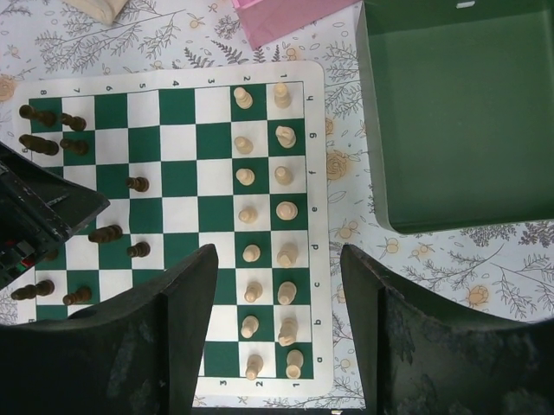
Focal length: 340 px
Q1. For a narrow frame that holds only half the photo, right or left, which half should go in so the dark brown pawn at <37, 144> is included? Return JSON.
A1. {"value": "left"}

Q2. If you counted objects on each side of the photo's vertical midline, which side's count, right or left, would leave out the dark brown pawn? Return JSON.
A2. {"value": "right"}

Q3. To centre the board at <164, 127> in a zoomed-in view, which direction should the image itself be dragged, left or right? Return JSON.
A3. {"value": "right"}

